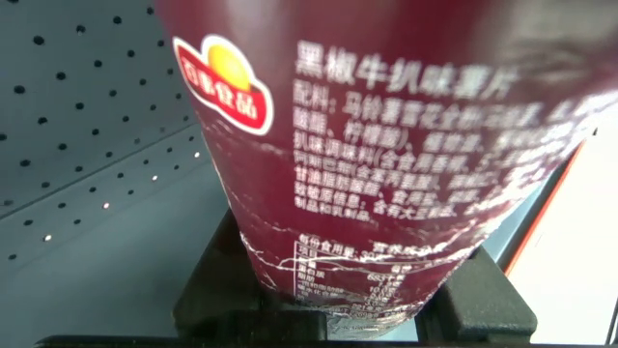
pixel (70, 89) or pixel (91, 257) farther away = pixel (91, 257)
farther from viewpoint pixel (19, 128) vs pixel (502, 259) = pixel (502, 259)
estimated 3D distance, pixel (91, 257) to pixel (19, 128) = 13.5 cm
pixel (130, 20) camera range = 22.3 cm
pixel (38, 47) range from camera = 19.5 cm
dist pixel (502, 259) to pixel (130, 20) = 36.3 cm
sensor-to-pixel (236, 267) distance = 7.8 cm
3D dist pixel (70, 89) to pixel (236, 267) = 22.0 cm
